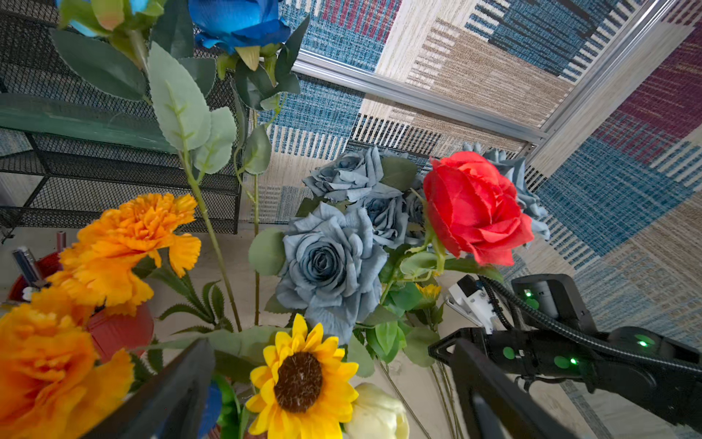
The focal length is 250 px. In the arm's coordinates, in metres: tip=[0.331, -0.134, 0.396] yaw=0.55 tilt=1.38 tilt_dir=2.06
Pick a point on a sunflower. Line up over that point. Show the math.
Sunflower: at (304, 379)
Where the gripper would land: (293, 420)
Error right in the image ≈ 0.003 m
Error up in the image ≈ 0.020 m
Image right, in the arm's axes = (cos(yaw), sin(yaw)) = (cos(0.55), sin(0.55)) = (0.853, 0.523)
Image up, in the arm's axes = (-sin(yaw), cos(yaw)) = (-0.523, 0.853)
Move = error right × image right + error up × image up = 0.003 × (0.853, 0.523) + 0.020 × (-0.523, 0.853) = (-0.008, 0.019) m
Goal = tip + move = (0.331, -0.134) + (-0.008, 0.019) = (0.323, -0.115) m
Distance to move = √((-0.008)² + 0.019²) = 0.021 m
Lined up already (within 0.02 m)? 0.021 ≥ 0.02, so no
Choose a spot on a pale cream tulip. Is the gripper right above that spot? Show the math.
Pale cream tulip: at (375, 414)
Where the gripper would land: (293, 420)
Error right in the image ≈ 0.052 m
Error up in the image ≈ 0.007 m
Image right, in the arm's axes = (cos(yaw), sin(yaw)) = (cos(0.55), sin(0.55)) = (0.853, 0.523)
Image up, in the arm's axes = (-sin(yaw), cos(yaw)) = (-0.523, 0.853)
Move = error right × image right + error up × image up = 0.052 × (0.853, 0.523) + 0.007 × (-0.523, 0.853) = (0.041, 0.033) m
Goal = tip + move = (0.331, -0.134) + (0.041, 0.033) = (0.372, -0.101) m
Distance to move = √(0.041² + 0.033²) = 0.053 m
Lined up (within 0.02 m)? 0.053 ≥ 0.02, so no
